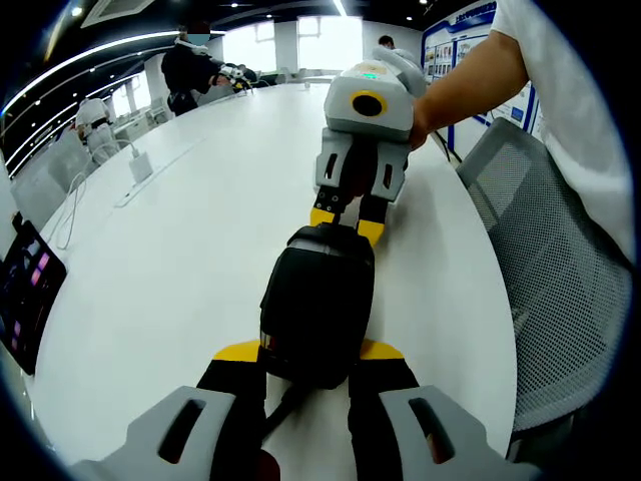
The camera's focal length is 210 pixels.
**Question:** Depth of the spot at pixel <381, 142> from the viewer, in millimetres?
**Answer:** 179 mm

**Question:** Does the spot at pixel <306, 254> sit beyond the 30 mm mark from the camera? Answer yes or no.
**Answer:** yes

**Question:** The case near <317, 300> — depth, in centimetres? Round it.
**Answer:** 7 cm

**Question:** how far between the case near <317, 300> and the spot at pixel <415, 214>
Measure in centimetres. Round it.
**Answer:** 21 cm

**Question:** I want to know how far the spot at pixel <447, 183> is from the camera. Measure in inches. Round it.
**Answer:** 12 in

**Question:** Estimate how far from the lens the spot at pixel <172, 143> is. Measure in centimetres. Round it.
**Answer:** 47 cm

